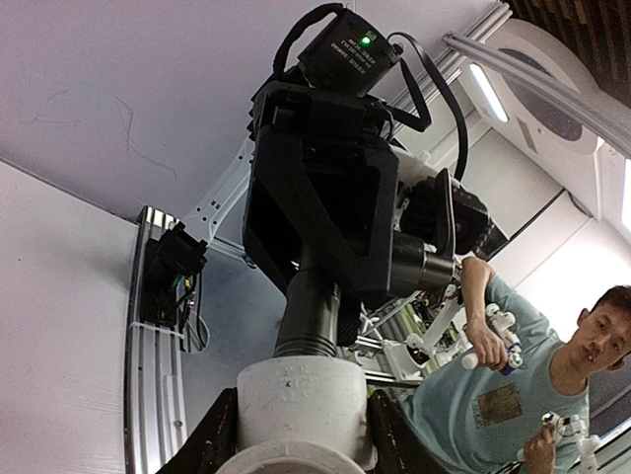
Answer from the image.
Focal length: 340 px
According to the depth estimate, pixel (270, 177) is 0.14 m from the camera.
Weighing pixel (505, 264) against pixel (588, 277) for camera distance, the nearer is pixel (588, 277).
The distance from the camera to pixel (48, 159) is 0.54 m.
